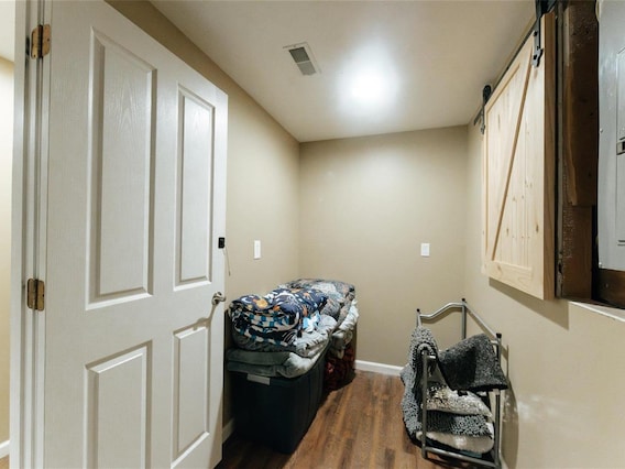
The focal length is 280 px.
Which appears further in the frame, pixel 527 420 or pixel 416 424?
pixel 416 424

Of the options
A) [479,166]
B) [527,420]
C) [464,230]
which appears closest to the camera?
[527,420]

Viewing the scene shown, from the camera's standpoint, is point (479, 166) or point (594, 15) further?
point (479, 166)

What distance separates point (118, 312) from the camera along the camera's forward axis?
3.36 feet

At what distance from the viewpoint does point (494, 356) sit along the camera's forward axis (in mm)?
1493

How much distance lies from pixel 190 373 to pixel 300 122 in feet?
7.05

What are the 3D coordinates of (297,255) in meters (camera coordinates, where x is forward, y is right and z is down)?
(3.05, -0.17, 0.24)

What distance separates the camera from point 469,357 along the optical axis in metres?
1.52

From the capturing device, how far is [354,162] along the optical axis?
9.43ft

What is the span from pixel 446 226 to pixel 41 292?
8.97 feet

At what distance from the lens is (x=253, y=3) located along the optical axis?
1265 millimetres

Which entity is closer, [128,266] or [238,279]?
[128,266]

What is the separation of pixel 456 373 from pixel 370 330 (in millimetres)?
1335

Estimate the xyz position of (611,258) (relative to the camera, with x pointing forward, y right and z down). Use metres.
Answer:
(0.76, 0.80, 0.06)

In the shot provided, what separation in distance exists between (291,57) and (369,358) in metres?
2.66

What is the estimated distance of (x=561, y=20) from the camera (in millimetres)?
1048

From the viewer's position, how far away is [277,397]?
166 cm

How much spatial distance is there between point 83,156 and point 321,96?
1625 mm

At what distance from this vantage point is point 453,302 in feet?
8.51

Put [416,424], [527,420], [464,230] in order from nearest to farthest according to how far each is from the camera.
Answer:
[527,420], [416,424], [464,230]

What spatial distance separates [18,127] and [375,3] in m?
1.44

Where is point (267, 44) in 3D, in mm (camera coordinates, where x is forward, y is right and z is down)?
(1529, -249, -1043)

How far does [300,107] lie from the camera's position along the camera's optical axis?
2263mm
